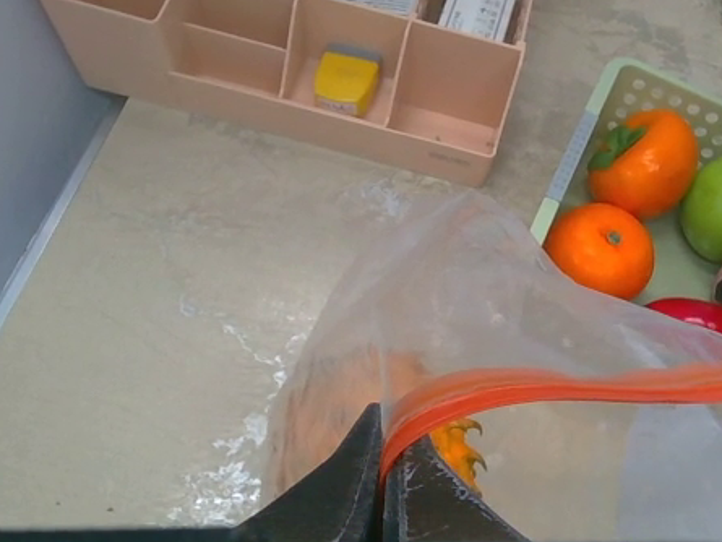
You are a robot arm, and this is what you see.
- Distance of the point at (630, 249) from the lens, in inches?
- 16.3 inches.
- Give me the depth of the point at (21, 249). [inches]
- 19.3 inches.
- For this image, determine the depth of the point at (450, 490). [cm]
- 8.9 centimetres.
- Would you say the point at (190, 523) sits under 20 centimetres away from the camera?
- No.
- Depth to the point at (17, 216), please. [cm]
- 48.7 centimetres.
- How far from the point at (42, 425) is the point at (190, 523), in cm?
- 11.4 centimetres.
